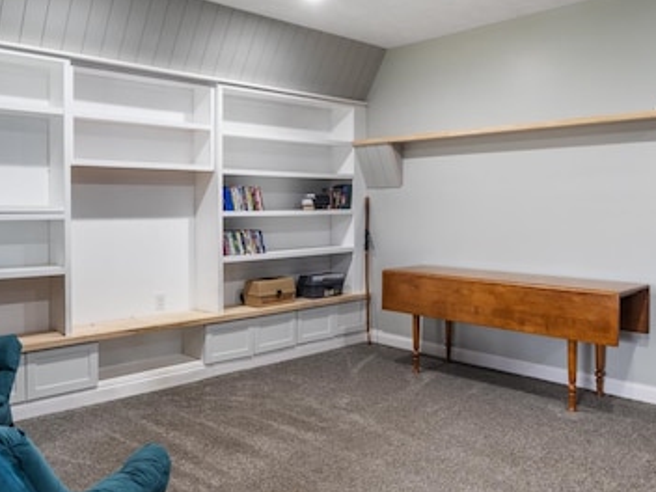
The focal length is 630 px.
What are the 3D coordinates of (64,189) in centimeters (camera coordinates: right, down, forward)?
(-159, -34, 365)

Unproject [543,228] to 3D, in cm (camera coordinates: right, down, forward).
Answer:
(147, -13, 454)

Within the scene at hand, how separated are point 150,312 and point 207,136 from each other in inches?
52.3

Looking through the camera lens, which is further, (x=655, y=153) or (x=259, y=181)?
(x=259, y=181)

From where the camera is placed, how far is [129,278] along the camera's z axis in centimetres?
432

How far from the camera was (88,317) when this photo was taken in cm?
410

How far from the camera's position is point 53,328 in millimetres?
3844

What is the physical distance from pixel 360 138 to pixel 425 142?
0.67m

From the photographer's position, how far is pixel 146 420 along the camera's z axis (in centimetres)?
356

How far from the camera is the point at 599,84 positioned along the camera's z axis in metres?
4.23

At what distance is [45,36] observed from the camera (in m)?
3.48

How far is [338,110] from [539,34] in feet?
5.81

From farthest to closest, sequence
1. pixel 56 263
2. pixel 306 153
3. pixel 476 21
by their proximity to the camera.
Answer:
1. pixel 306 153
2. pixel 476 21
3. pixel 56 263

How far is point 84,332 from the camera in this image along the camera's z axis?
3.80m

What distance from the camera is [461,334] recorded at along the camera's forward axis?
502 cm

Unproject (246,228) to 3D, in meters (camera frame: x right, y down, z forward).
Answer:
(-0.67, -0.15, 5.08)

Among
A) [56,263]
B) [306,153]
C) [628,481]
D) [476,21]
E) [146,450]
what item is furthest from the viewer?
[306,153]

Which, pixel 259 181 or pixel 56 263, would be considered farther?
pixel 259 181

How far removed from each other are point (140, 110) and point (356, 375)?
2412 millimetres

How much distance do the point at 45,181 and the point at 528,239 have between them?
3294 mm

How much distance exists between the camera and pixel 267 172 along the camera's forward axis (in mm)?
4842

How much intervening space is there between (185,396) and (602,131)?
10.4ft

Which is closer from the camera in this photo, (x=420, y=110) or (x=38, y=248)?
(x=38, y=248)
